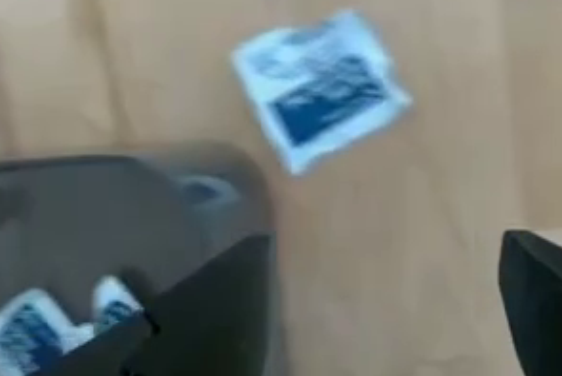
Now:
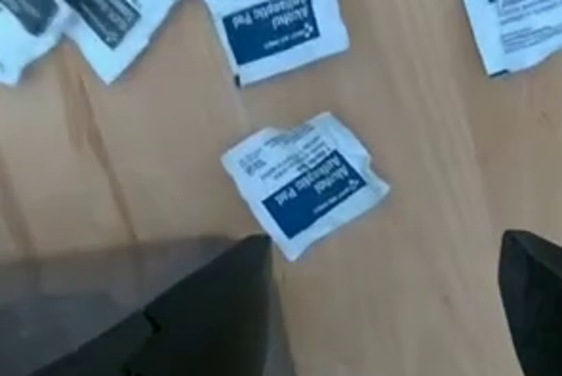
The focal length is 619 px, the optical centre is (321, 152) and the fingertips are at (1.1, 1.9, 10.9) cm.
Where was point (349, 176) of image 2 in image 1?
[366, 84]
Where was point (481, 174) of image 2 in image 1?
[509, 92]
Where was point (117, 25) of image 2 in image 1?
out of view
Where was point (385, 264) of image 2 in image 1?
[396, 187]
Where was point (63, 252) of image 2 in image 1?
[47, 147]
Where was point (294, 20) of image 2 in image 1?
out of view
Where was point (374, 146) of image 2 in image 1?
[397, 52]
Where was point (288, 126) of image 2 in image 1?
[307, 24]
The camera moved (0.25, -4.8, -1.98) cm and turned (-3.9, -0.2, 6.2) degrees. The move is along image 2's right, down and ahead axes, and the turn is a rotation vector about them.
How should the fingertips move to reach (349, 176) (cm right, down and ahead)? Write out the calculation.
In image 1: (366, 84)
Lens distortion: small
Corrected for the turn = (366, 84) rotated by (3.9, 0.2, -6.2) degrees = (359, 36)
Shift in y = 36 - 176 = -140 px
Pixels from centre = 36 - 152 = -116 px
Depth = (focal length × move down - pixels from centre × move ahead) / shift = (619 × (-4.8) - (-116) × (-1.98)) / (-140) = (-2971.2 - 229.68) / (-140) = -3200.88 / (-140) = 22.9 cm
Right of the camera = (x - centre x) × depth / focal length = (349 - 321) × 22.9 / 619 = 1.0 cm
Down from the camera = (y - centre y) × depth / focal length = (176 - 152) × 22.9 / 619 = 0.9 cm
Offset = (right, down, depth) - fingertips = (1.0, 0.9, 22.9) - (1.1, 1.9, 10.9) = (-0.1, -1.0, 12.0) cm
Would the fingertips close on that exact spot? no
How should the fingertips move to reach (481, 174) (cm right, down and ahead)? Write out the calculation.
In image 1: (509, 92)
Lens distortion: small
Corrected for the turn = (509, 92) rotated by (3.9, 0.2, -6.2) degrees = (503, 29)
Shift in y = 29 - 174 = -145 px
Pixels from centre = 29 - 152 = -123 px
Depth = (focal length × move down - pixels from centre × move ahead) / shift = (619 × (-4.8) - (-123) × (-1.98)) / (-145) = (-2971.2 - 243.54) / (-145) = -3214.74 / (-145) = 22.2 cm
Right of the camera = (x - centre x) × depth / focal length = (481 - 321) × 22.2 / 619 = 5.7 cm
Down from the camera = (y - centre y) × depth / focal length = (174 - 152) × 22.2 / 619 = 0.8 cm
Offset = (right, down, depth) - fingertips = (5.7, 0.8, 22.2) - (1.1, 1.9, 10.9) = (4.6, -1.1, 11.3) cm
Would the fingertips close on that exact spot? no
